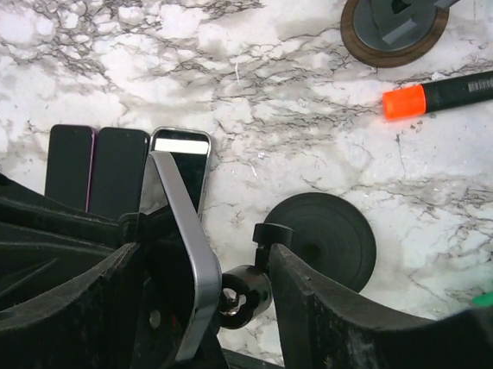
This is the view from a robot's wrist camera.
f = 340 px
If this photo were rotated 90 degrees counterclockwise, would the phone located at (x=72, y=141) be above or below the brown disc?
below
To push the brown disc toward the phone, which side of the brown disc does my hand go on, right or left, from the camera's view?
right
